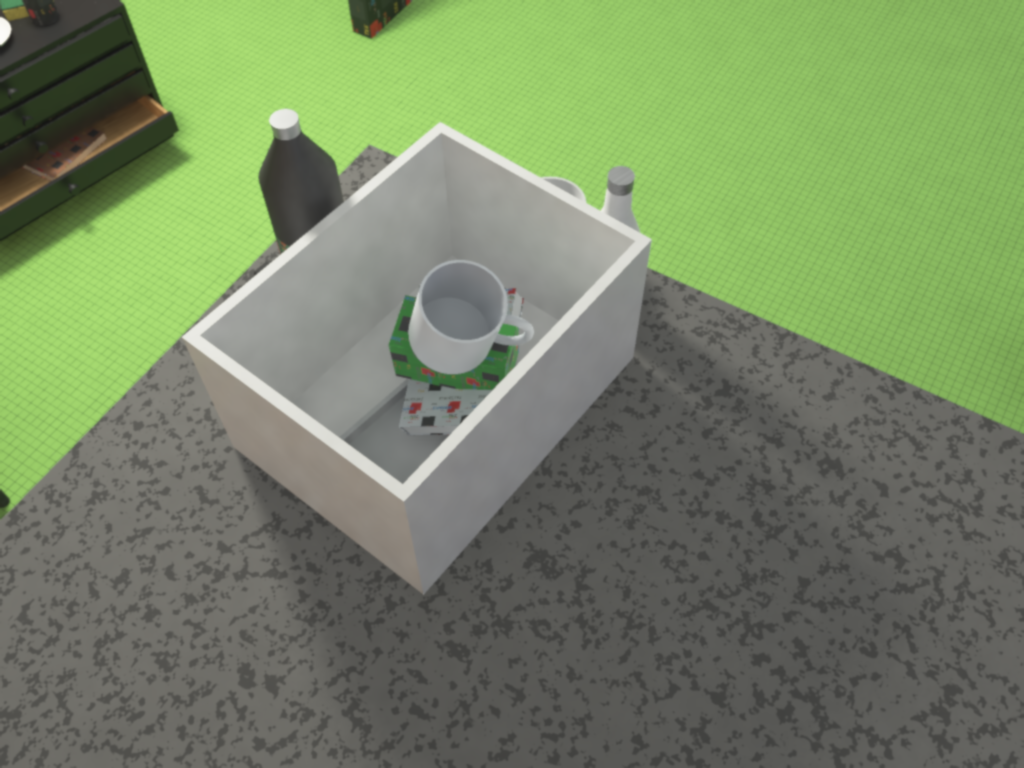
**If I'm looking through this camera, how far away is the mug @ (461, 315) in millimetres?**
1108 mm

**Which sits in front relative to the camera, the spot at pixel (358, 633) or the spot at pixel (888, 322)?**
The spot at pixel (358, 633)

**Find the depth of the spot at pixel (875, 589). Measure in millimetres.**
1093 mm

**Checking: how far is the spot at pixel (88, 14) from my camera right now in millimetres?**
2419 mm

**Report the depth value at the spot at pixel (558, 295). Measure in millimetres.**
1256 mm

